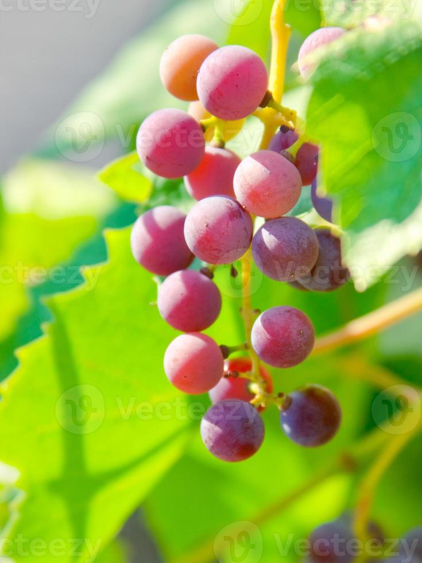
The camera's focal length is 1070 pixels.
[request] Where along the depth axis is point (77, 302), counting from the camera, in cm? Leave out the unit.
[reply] 30
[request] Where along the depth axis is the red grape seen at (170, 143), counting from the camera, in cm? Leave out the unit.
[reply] 24
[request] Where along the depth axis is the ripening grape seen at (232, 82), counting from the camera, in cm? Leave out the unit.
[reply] 22
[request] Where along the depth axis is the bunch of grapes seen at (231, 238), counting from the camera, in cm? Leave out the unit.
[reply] 23
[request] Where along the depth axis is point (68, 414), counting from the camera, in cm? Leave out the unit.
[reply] 30
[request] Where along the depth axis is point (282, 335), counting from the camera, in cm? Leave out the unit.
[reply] 23
